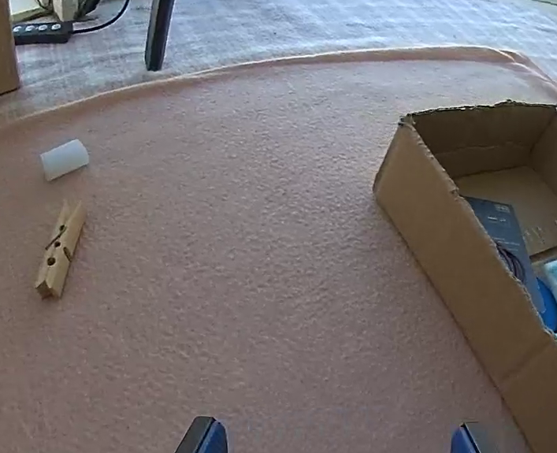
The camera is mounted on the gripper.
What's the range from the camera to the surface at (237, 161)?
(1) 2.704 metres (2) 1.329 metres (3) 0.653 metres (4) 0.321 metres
4
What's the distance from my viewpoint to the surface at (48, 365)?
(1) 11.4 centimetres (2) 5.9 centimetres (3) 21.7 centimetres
3
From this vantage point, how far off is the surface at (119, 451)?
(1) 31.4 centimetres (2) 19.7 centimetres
2
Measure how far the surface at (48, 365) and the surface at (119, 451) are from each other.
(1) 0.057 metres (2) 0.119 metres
1
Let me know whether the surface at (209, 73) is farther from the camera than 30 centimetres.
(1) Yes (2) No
1
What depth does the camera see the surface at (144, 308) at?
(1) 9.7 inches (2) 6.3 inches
1
